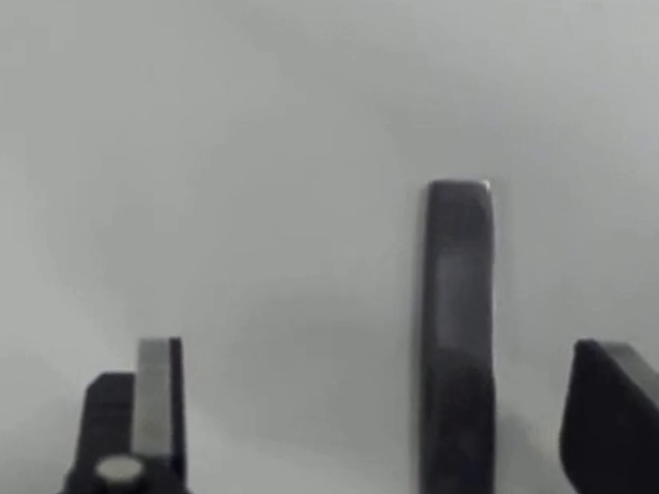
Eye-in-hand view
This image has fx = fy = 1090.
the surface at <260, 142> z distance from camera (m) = 0.182
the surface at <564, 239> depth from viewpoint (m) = 0.188
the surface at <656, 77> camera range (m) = 0.194
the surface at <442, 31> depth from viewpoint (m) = 0.190
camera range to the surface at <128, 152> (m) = 0.179
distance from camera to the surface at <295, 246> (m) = 0.181
